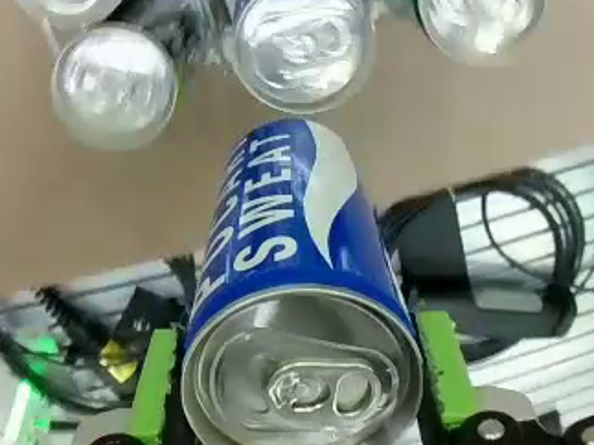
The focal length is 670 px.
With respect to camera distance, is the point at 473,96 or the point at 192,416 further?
the point at 473,96

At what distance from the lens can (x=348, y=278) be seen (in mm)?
126

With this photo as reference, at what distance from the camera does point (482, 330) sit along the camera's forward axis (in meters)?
0.611

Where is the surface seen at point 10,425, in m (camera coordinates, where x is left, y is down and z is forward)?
(0.282, 0.209, 0.605)

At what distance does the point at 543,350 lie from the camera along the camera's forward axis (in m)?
0.692

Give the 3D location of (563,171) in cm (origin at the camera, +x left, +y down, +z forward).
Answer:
(-25.2, -4.4, 59.5)

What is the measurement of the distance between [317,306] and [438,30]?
147 mm

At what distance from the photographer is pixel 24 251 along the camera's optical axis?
0.437 meters

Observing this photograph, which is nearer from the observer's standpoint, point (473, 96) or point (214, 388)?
point (214, 388)

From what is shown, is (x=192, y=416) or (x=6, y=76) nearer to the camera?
(x=192, y=416)

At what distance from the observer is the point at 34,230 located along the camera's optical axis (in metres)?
0.429

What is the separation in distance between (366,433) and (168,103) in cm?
17.3

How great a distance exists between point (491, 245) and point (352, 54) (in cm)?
42.8

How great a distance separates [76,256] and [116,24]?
0.763ft

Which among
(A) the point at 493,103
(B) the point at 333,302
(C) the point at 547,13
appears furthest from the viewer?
(A) the point at 493,103

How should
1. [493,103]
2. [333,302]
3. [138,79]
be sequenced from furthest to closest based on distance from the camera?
1. [493,103]
2. [138,79]
3. [333,302]

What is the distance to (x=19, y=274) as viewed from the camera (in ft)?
1.467

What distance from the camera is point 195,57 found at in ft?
1.208

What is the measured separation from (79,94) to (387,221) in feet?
1.243

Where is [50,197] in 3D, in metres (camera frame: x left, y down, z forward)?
(0.162, -0.015, 0.418)

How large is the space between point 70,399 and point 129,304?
133mm

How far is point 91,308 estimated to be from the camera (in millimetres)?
639

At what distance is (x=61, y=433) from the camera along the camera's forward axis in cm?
65.0
